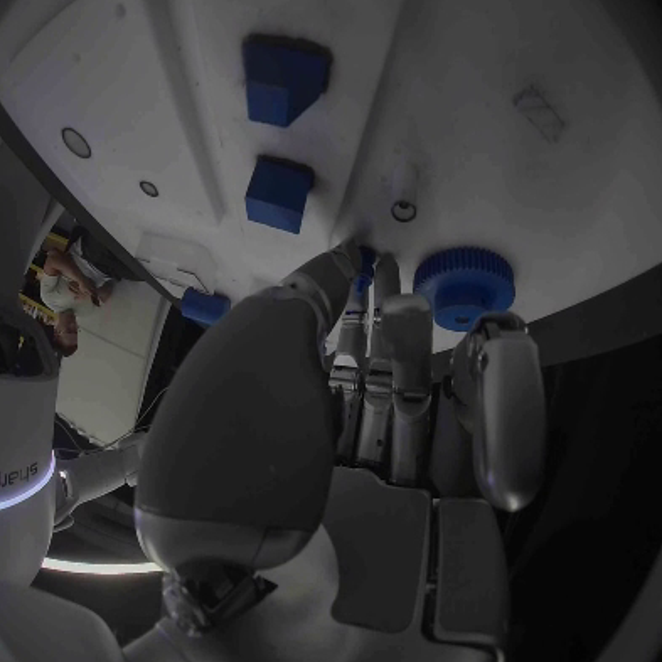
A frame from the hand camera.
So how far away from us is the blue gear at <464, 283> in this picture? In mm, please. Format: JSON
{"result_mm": 113}
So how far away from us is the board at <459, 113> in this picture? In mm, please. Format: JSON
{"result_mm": 55}
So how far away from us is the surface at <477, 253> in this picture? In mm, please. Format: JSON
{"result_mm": 103}
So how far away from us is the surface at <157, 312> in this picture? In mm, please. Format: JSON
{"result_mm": 1303}
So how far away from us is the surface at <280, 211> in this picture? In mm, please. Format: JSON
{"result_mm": 79}
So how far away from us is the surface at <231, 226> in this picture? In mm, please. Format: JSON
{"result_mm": 138}
